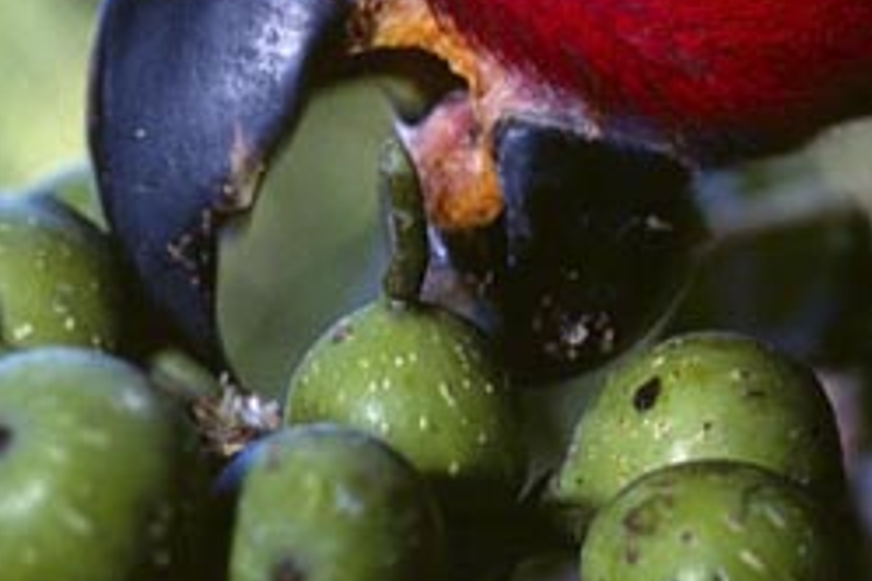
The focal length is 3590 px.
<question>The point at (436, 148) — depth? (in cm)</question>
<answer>36.9 cm</answer>
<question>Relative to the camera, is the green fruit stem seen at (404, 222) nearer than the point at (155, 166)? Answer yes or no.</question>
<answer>yes</answer>
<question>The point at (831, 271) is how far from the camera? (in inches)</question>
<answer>15.5 in</answer>
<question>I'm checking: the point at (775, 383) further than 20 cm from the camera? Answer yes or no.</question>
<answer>yes</answer>
